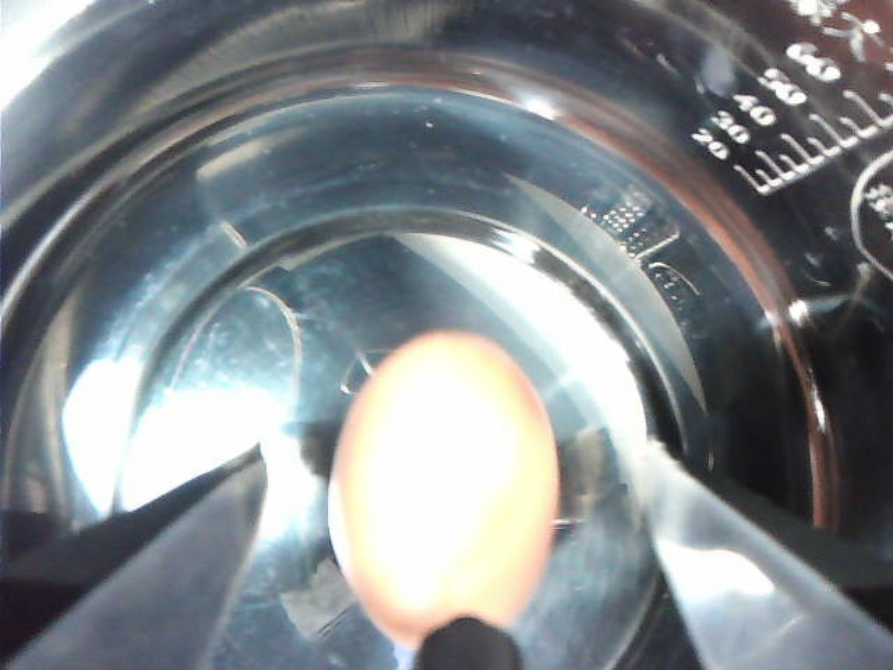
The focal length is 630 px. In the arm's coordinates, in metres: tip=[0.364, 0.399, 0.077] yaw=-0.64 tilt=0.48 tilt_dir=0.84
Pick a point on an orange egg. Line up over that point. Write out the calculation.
Orange egg: at (447, 482)
Spot straight below the gripper: (457, 454)
Offset right in the image ≈ -0.003 m
Offset up in the image ≈ -0.002 m
Image right, in the arm's axes = (cos(yaw), sin(yaw)) = (cos(-0.64), sin(-0.64)) = (0.802, -0.597)
Image up, in the arm's axes = (-sin(yaw), cos(yaw)) = (0.597, 0.802)
Move = offset right × image right + offset up × image up = -0.003 × (0.802, -0.597) + (-0.002) × (0.597, 0.802) = (-0.004, 0.000) m
Goal = tip + move = (0.364, 0.399) + (-0.004, 0.000) = (0.360, 0.399) m
Length of the move = √((-0.004)² + 0.000²) = 0.004 m
Lined up to begin with (within 0.02 m)? 0.004 < 0.02, so yes
